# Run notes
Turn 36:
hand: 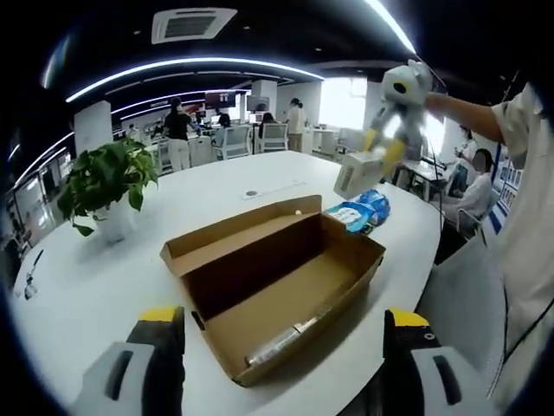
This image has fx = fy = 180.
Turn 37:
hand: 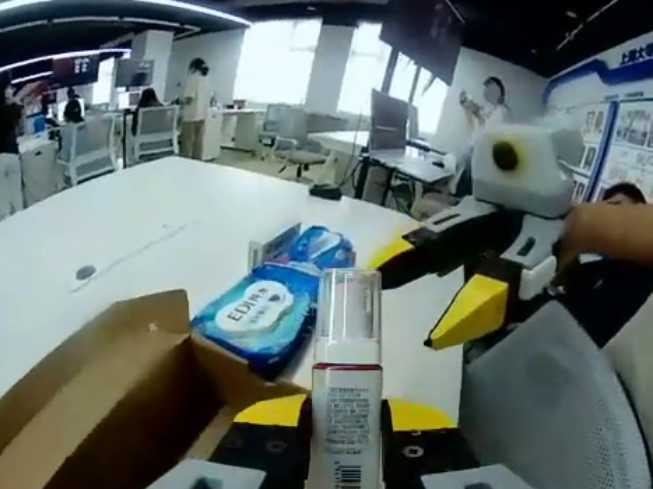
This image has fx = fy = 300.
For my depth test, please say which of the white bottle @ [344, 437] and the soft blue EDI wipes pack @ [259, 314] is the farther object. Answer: I'd go with the soft blue EDI wipes pack.
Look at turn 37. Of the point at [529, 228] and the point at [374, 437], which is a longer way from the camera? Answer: The point at [529, 228] is deeper.
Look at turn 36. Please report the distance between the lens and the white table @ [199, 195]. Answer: Somewhere near 24.8 inches.
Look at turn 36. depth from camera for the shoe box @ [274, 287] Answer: It's 12.3 inches away.
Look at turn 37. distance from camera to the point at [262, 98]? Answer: It's 177.5 inches away.
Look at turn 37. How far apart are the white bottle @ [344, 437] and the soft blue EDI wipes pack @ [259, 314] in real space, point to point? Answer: roughly 9.8 inches
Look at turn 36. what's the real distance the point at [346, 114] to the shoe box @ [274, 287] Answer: Straight line: 203.3 inches.
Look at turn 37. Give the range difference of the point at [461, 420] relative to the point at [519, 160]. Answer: 5.0 inches, approximately.
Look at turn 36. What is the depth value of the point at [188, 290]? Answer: Approximately 8.7 inches.
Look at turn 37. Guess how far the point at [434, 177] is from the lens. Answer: Maybe 39.0 inches.
